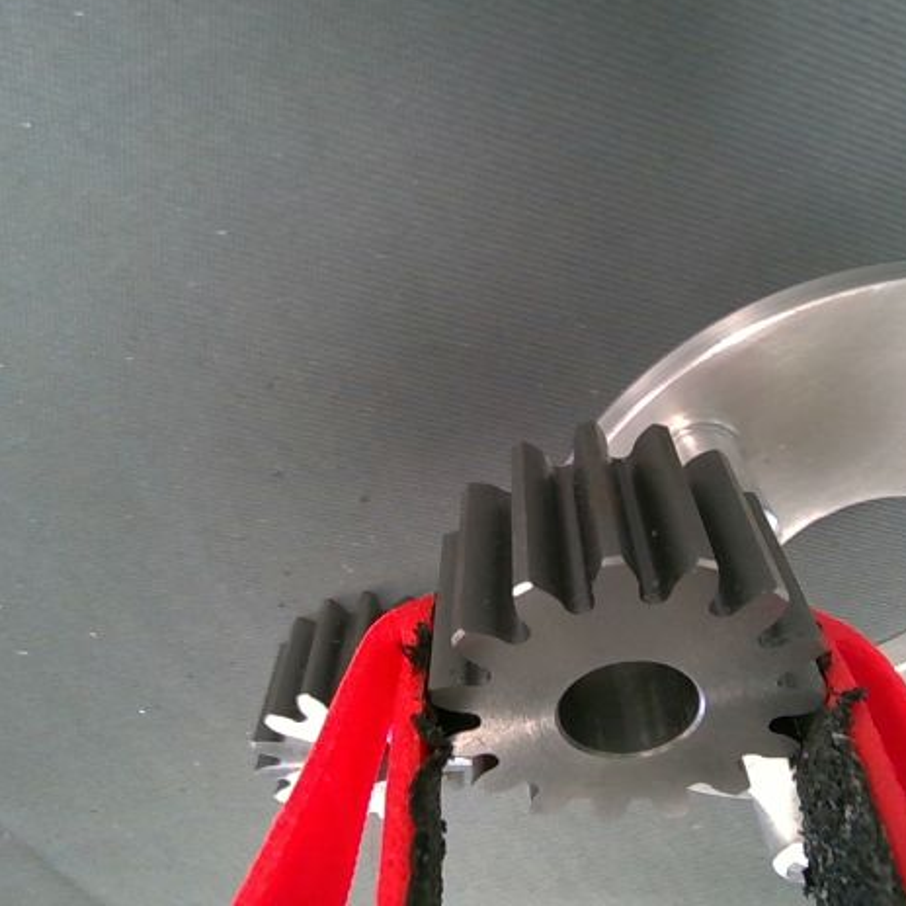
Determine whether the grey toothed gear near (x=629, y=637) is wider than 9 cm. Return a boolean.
False

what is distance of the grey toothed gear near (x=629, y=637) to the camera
72 mm.

